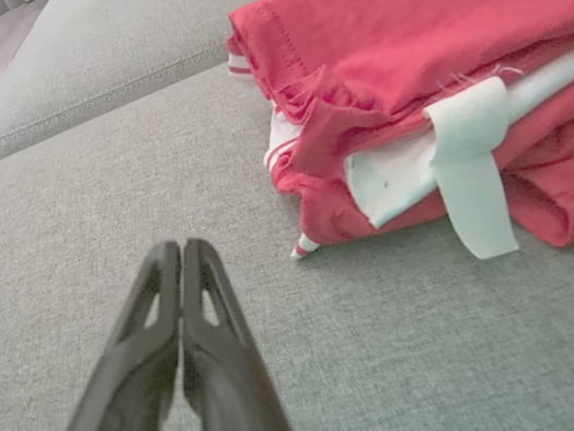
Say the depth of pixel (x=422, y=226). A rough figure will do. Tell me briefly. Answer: That's 21 centimeters.
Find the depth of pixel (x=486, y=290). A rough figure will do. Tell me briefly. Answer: 18 centimeters, roughly.
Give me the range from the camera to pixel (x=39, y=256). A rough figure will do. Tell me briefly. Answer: Roughly 25 centimeters from the viewpoint.
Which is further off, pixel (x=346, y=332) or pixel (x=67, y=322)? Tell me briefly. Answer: I think pixel (x=67, y=322).
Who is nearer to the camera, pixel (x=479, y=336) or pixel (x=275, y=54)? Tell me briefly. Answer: Pixel (x=479, y=336) is nearer.
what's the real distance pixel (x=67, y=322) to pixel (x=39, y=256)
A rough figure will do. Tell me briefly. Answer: approx 6 centimeters
